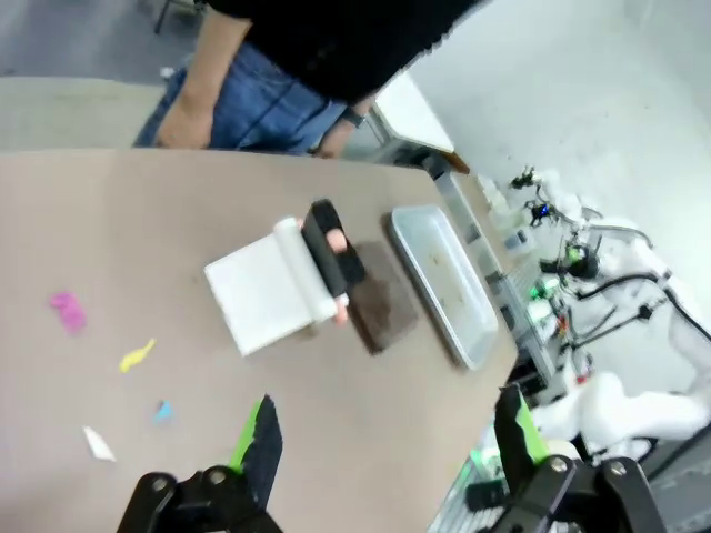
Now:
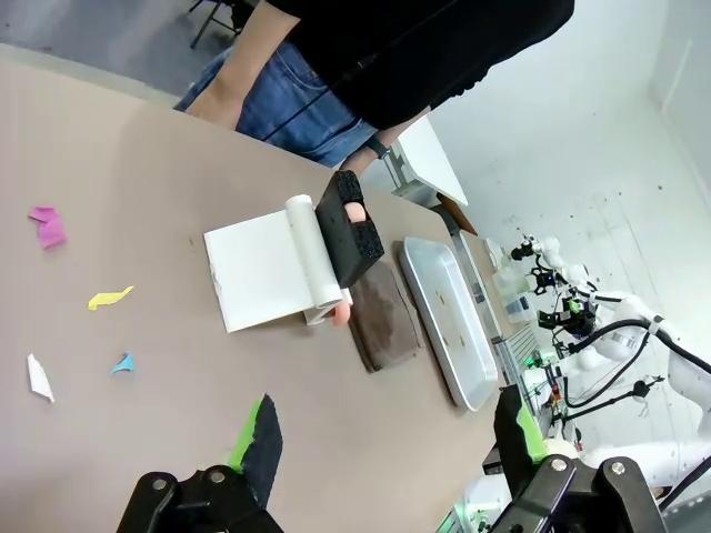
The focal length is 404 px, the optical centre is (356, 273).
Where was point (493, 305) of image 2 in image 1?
[491, 243]
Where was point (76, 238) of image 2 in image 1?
[93, 310]
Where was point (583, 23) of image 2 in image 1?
out of view
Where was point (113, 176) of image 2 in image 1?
[111, 238]
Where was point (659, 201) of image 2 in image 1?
[647, 121]
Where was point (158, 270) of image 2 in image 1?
[171, 316]
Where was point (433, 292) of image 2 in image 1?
[426, 256]
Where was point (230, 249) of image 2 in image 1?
[231, 280]
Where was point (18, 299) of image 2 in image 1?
[60, 382]
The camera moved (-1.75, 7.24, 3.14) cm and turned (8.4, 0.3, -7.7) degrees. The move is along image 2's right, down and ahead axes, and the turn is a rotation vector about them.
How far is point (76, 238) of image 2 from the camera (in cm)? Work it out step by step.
Match in image 1: (93, 310)
Lens distortion: too large to triangulate
Depth ≈ 26.1 cm
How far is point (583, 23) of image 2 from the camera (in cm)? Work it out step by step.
Match in image 1: out of view, so can't triangulate
Depth ≈ 223.4 cm
